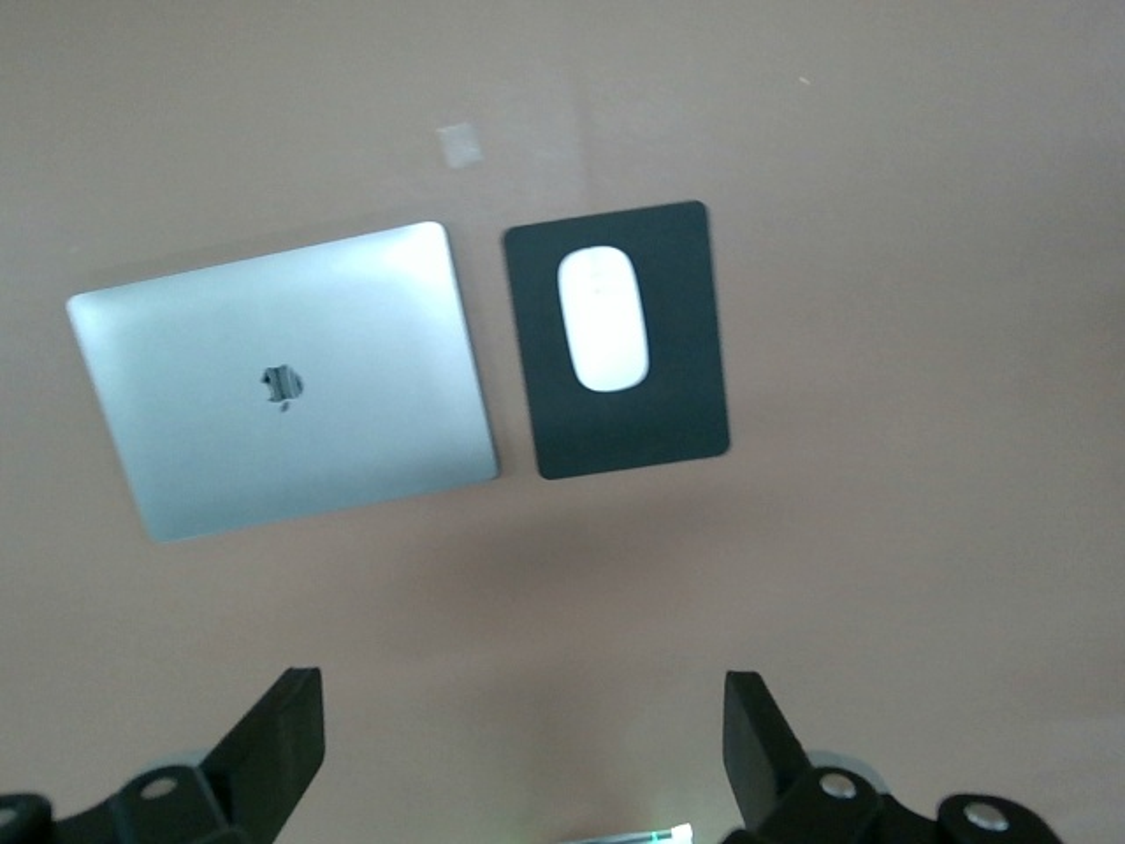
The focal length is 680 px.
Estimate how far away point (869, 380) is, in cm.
56.1
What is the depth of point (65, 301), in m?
0.539
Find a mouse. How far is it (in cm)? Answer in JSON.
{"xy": [600, 294], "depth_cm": 54.3}
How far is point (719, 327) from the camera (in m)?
0.551
